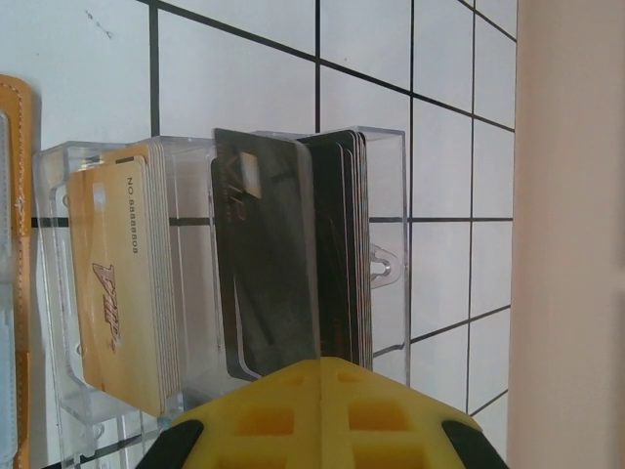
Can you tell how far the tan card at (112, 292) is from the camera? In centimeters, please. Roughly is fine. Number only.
14
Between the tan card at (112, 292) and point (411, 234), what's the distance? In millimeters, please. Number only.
231
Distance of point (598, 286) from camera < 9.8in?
nope
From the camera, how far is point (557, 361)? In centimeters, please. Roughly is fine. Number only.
43
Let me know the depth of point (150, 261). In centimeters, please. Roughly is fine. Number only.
12
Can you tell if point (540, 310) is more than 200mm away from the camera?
yep
